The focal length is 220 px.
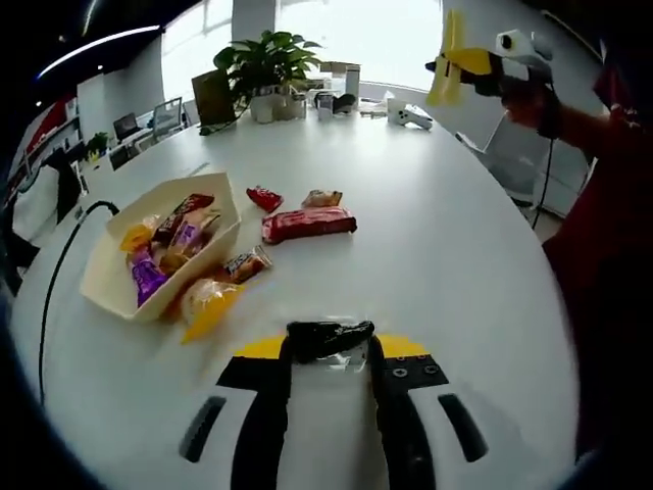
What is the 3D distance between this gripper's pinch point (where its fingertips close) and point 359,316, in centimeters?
2.3

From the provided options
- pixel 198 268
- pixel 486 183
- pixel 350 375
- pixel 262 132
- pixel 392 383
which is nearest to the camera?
pixel 392 383

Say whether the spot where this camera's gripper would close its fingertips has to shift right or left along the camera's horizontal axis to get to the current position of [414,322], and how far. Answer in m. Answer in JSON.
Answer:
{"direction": "right", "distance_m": 0.058}

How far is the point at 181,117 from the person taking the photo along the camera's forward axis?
1.67m

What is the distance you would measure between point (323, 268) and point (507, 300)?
6.53 inches

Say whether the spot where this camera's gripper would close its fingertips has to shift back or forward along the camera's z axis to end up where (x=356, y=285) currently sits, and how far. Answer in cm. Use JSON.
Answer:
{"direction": "forward", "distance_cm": 3.1}

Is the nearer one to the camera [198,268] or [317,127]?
[198,268]

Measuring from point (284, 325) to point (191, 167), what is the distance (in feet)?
1.25

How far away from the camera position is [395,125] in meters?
0.62

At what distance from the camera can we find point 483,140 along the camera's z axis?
169.0 cm

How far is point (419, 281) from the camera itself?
158mm

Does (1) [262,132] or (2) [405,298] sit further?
(1) [262,132]

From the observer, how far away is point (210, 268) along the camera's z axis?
0.15 m

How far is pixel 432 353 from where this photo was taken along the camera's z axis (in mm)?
113

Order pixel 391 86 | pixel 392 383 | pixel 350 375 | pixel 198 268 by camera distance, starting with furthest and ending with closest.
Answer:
pixel 391 86
pixel 198 268
pixel 350 375
pixel 392 383

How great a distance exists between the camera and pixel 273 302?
0.14m

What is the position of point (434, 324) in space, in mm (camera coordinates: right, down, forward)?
(70, 57, 129)

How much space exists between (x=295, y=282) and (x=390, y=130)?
55.5cm

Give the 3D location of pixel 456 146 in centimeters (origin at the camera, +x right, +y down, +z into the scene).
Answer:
(34.8, -26.9, 48.9)

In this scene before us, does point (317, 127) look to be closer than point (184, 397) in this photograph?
No

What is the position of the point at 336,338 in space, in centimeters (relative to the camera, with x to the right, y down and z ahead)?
(0.2, 5.3, 11.1)

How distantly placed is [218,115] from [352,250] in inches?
31.92

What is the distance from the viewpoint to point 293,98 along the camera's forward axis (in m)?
0.58

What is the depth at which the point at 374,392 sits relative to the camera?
0.09 meters

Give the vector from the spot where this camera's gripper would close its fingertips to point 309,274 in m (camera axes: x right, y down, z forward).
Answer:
(-0.015, -0.026, 0.038)

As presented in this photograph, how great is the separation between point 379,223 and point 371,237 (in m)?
0.02

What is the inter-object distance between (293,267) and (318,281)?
24 millimetres
